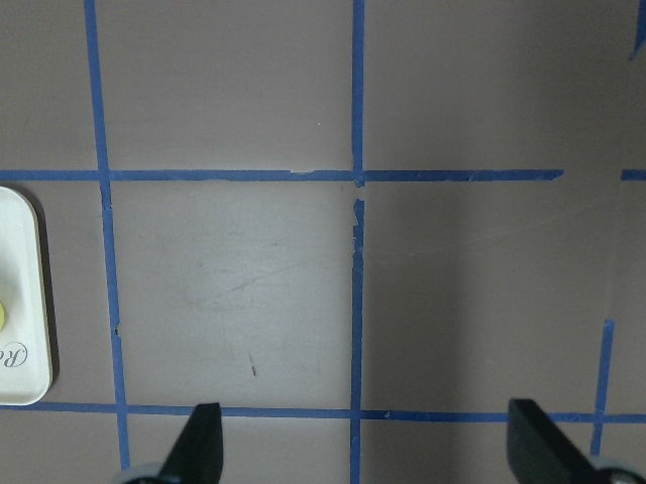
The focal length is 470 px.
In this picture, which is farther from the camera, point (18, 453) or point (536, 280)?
point (18, 453)

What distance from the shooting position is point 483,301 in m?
0.45

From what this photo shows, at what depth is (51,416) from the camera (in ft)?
1.60

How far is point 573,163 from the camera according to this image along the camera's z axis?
0.42m

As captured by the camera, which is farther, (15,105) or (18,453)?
(18,453)

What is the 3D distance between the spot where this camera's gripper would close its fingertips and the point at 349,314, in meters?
0.30

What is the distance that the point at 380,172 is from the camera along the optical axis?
1.413ft

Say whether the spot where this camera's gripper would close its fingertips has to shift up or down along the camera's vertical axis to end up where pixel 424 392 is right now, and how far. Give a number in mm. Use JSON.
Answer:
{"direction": "down", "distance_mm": 91}

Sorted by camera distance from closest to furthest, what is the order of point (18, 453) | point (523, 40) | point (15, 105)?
point (523, 40)
point (15, 105)
point (18, 453)

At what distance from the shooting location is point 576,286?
442 millimetres

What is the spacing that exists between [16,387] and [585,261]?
0.58 metres

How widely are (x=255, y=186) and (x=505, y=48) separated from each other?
252 millimetres

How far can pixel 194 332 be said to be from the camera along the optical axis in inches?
18.32

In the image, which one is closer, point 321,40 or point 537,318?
point 321,40

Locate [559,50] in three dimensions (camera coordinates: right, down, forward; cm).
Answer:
(20.3, -16.8, 40.6)

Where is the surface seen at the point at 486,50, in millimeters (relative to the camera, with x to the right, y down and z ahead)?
(140, -169, 408)

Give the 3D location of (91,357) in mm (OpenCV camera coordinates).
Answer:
(-238, 115, 474)

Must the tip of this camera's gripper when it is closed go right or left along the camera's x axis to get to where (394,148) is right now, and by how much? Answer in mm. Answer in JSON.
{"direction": "right", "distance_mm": 50}

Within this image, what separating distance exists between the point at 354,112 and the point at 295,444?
336 mm

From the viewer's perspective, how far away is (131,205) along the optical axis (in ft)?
1.46

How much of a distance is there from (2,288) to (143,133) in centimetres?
21.2

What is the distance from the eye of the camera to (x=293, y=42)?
41.3 cm

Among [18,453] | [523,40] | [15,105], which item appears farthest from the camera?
[18,453]

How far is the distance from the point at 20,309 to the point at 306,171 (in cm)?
31.6

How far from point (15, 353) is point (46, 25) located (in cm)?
31.9

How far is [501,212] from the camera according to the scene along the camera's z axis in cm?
43.2

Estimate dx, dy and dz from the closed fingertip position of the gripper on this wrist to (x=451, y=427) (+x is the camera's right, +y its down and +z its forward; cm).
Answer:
(11.5, 12.8, 31.2)
